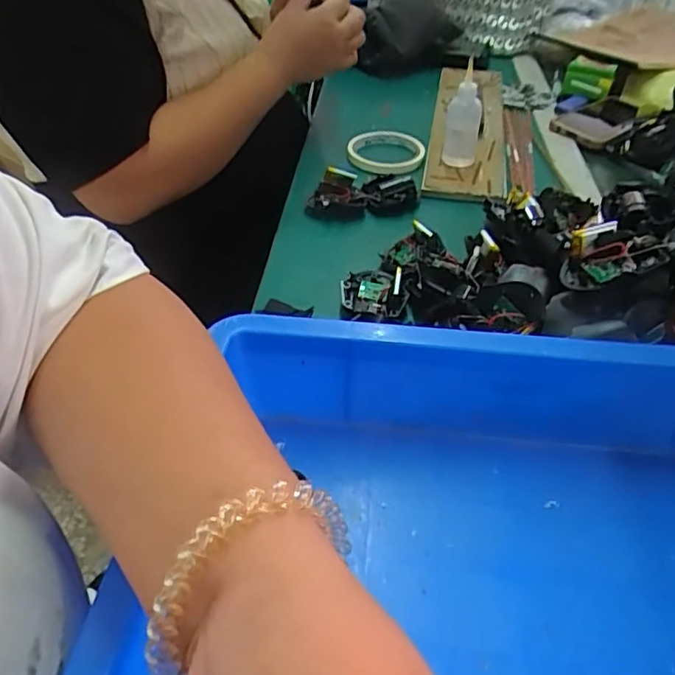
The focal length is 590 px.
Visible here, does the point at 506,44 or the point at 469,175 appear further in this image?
the point at 506,44

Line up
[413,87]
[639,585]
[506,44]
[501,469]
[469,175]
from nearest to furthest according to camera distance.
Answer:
[639,585] → [501,469] → [469,175] → [413,87] → [506,44]

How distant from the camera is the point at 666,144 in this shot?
712 millimetres

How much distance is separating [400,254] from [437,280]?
66 mm

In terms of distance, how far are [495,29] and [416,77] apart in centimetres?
28.4

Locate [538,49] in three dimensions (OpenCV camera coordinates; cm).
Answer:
(34.8, -50.0, 102.1)

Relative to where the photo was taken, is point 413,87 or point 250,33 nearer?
point 250,33

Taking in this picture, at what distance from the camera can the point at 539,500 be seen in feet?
1.159

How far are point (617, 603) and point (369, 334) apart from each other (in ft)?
0.640

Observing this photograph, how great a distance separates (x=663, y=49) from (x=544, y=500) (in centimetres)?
85.9

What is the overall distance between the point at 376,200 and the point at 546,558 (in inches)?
15.45

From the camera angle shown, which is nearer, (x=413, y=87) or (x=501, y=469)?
(x=501, y=469)

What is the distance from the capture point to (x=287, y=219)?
599mm

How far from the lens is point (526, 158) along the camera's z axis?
2.344 ft

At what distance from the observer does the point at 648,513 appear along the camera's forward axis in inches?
13.59

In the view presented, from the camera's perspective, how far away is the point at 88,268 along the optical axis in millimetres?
266

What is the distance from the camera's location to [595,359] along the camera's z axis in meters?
0.340

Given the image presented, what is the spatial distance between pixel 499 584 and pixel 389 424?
0.113 metres

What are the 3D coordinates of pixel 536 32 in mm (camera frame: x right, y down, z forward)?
(355, -546, 1052)

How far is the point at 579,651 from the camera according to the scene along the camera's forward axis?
29.6cm

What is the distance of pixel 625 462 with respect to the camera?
0.371 m

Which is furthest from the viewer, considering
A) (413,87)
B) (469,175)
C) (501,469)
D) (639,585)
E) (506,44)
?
(506,44)

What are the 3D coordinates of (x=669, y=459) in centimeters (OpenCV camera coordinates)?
(21.0, 7.7, 37.2)
